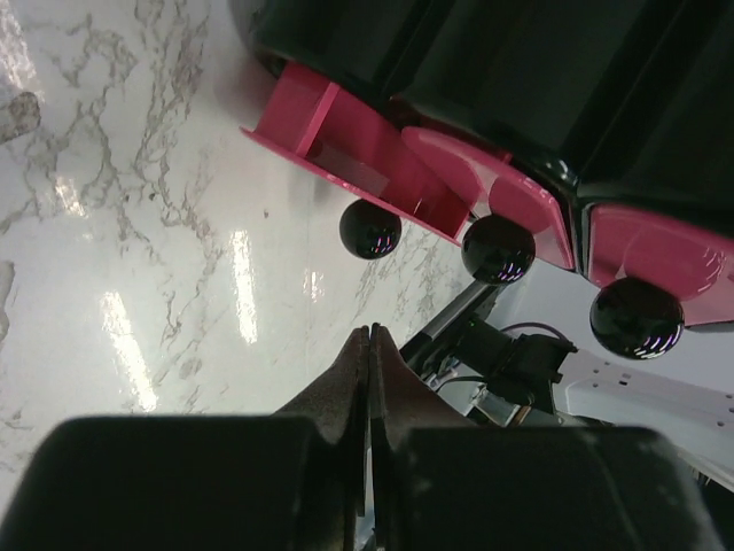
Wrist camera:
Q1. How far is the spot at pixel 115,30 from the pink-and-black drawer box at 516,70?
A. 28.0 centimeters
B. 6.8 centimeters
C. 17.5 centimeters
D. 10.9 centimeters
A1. D. 10.9 centimeters

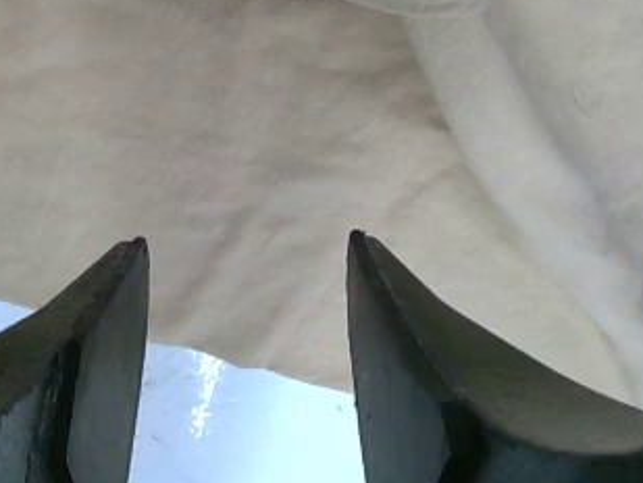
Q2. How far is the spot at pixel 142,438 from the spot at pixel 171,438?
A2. 1.1 centimeters

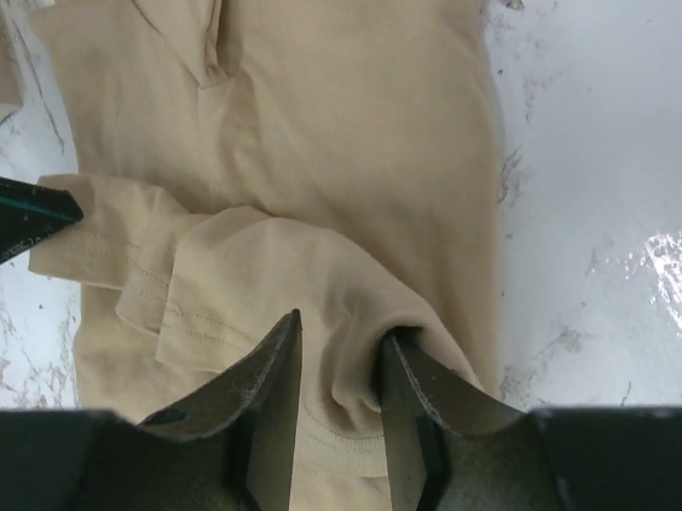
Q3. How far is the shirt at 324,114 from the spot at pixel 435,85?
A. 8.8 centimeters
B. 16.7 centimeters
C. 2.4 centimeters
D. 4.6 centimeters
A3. D. 4.6 centimeters

